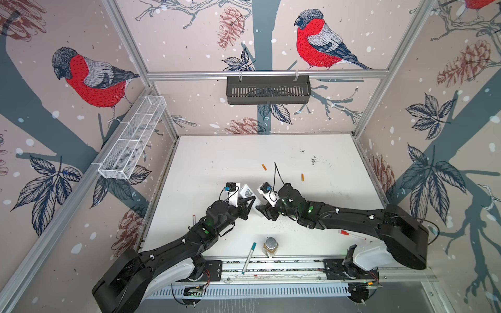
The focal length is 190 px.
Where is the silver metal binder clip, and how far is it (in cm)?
(270, 245), 70.7 cm
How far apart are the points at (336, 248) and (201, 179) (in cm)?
73.5
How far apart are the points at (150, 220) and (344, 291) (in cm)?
87.5
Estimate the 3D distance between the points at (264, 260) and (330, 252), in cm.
27.8
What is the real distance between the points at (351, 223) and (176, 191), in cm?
83.0
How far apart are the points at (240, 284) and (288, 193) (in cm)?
41.1
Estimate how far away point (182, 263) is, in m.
0.60
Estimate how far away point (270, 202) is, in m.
0.72
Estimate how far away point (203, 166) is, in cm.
109.9
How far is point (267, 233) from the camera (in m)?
0.84
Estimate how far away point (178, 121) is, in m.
1.23
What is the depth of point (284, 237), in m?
0.84
